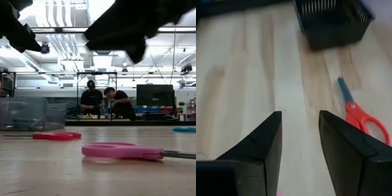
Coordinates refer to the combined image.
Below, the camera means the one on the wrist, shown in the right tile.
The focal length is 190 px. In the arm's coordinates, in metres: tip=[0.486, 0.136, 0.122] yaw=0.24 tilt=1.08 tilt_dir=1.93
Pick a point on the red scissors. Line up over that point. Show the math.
Red scissors: pixel (362, 116)
Where the gripper would land: (322, 184)
Offset right in the image: about 0.060 m
Offset up in the image: about 0.076 m
Image right, in the arm's axes = (cos(yaw), sin(yaw)) = (cos(0.24), sin(0.24)) = (0.971, 0.238)
Image up, in the arm's axes = (-sin(yaw), cos(yaw)) = (-0.238, 0.971)
Move = offset right * image right + offset up * image up = 0.060 * (0.971, 0.238) + 0.076 * (-0.238, 0.971) = (0.040, 0.088) m
Target = tip + move = (0.486, 0.136) + (0.040, 0.088) = (0.526, 0.224) m
Length of the move = sqrt(0.040^2 + 0.088^2) = 0.097 m
Lined up before the move (within 0.02 m)? 0.097 >= 0.02, so no
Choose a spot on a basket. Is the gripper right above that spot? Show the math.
Basket: pixel (334, 16)
Where the gripper would land: (322, 184)
Offset right in the image: about 0.063 m
Offset up in the image: about 0.320 m
Image right, in the arm's axes = (cos(yaw), sin(yaw)) = (cos(0.24), sin(0.24)) = (0.971, 0.238)
Image up, in the arm's axes = (-sin(yaw), cos(yaw)) = (-0.238, 0.971)
Move = offset right * image right + offset up * image up = 0.063 * (0.971, 0.238) + 0.320 * (-0.238, 0.971) = (-0.015, 0.326) m
Target = tip + move = (0.486, 0.136) + (-0.015, 0.326) = (0.471, 0.462) m
Length of the move = sqrt((-0.015)^2 + 0.326^2) = 0.326 m
Lined up (within 0.02 m)? 0.326 >= 0.02, so no
